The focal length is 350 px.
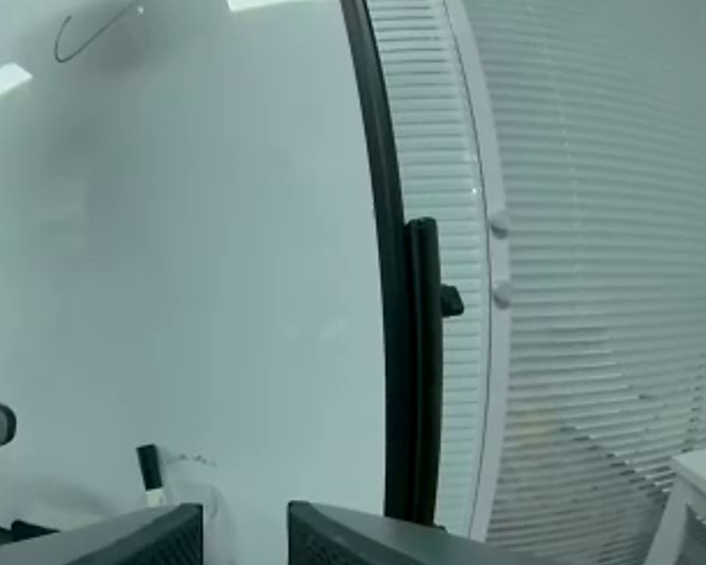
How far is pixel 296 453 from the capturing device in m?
0.250

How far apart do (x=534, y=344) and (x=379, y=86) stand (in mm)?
491

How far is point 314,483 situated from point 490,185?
0.509 metres

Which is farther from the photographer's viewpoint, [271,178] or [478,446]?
[478,446]

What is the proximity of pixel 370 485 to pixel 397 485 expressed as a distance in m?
0.022

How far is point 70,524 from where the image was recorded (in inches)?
9.17

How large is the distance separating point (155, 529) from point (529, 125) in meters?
0.695

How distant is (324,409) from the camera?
0.252 m

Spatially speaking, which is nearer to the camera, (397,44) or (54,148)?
(54,148)

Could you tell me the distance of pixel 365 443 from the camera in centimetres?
25.4

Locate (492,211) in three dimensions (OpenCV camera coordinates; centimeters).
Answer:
(22.4, -11.5, 56.8)

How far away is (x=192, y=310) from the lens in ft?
0.809

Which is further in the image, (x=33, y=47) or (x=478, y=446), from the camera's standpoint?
(x=478, y=446)

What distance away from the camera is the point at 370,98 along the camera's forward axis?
0.256 metres

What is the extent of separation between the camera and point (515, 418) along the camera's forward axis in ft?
1.902

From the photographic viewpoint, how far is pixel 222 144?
0.249 meters

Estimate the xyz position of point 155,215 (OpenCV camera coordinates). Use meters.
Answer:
(-0.152, -0.057, 0.245)

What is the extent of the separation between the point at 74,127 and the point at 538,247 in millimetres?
643

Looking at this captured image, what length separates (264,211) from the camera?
0.824ft

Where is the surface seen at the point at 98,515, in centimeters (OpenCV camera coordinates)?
(-24.2, 23.2, 23.6)

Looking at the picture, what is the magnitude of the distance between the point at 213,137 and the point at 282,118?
0.181ft
